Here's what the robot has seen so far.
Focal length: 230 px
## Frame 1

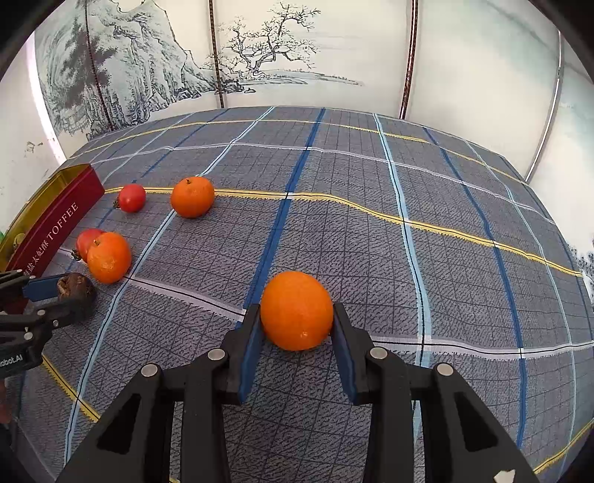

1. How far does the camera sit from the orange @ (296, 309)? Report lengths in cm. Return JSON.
{"estimate_cm": 9.7}
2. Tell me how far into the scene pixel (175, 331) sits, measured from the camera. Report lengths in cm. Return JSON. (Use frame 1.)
{"estimate_cm": 12.0}
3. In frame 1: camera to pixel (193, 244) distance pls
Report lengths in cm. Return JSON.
{"estimate_cm": 16.5}
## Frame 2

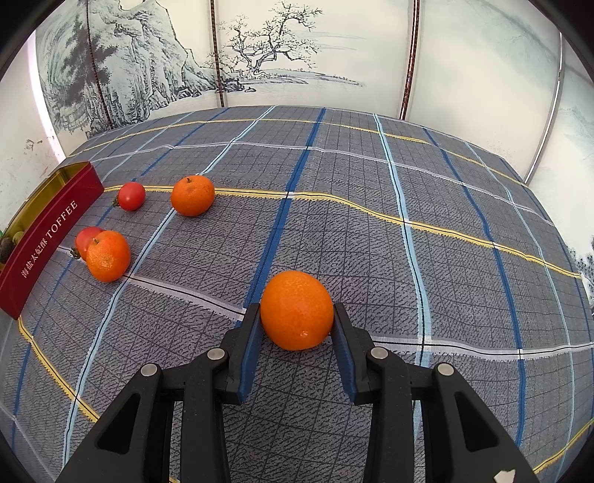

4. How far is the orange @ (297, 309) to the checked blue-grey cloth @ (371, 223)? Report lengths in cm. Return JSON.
{"estimate_cm": 11.1}
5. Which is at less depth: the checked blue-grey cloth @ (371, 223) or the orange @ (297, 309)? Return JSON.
{"estimate": "orange"}
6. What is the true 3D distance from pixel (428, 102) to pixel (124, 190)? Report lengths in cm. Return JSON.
{"estimate_cm": 62.0}
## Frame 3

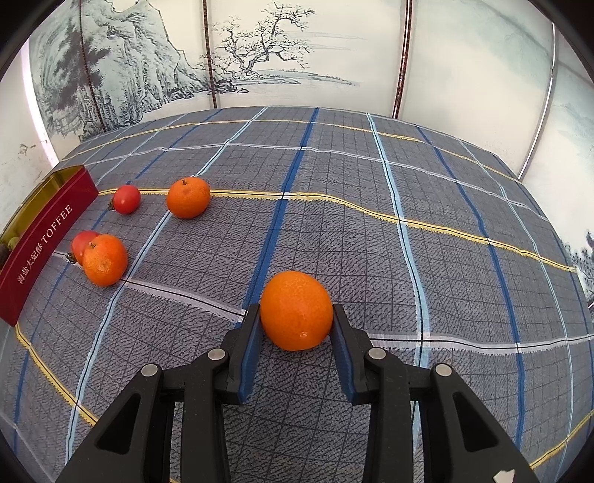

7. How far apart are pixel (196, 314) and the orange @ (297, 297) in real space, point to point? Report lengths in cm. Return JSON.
{"estimate_cm": 6.9}
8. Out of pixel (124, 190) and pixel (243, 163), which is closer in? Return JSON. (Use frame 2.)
{"estimate": "pixel (124, 190)"}
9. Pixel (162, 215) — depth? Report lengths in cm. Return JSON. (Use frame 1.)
{"estimate_cm": 18.9}
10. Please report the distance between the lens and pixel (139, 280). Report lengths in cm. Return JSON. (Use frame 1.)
{"estimate_cm": 14.3}
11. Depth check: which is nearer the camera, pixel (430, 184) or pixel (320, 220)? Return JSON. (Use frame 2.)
{"estimate": "pixel (320, 220)"}
